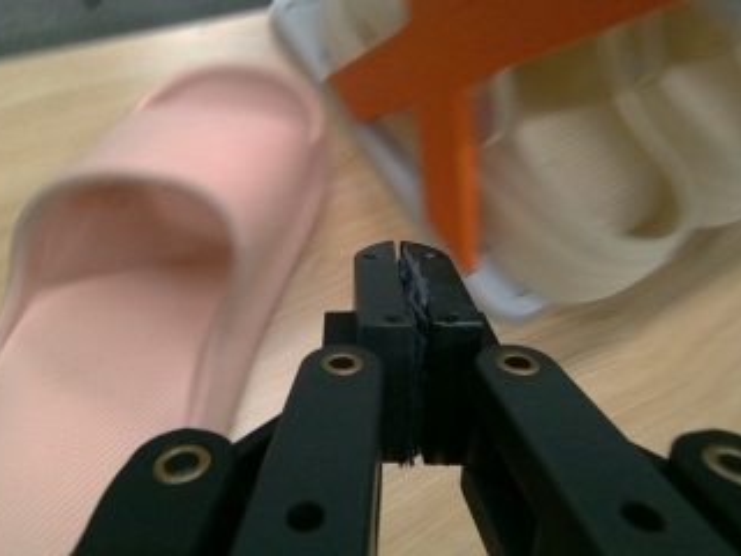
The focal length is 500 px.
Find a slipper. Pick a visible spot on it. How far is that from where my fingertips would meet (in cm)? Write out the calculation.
Where the fingertips would meet: at (392, 287), depth ~ 11.2 cm
Slipper: at (160, 237), depth ~ 23.6 cm
Ahead = object depth - fingertip depth = 23.6 - 11.2 = 12.4 cm
Right of the fingertips ~ -9.8 cm
Down from the fingertips ~ -2.1 cm
Straight-line distance = sqrt(ahead**2 + right**2 + down**2) = sqrt(12.4**2 + (-9.8)**2 + (-2.1)**2) = 15.9 cm
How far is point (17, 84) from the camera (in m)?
0.273
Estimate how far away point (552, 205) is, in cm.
21.5
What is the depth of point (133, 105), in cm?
27.9
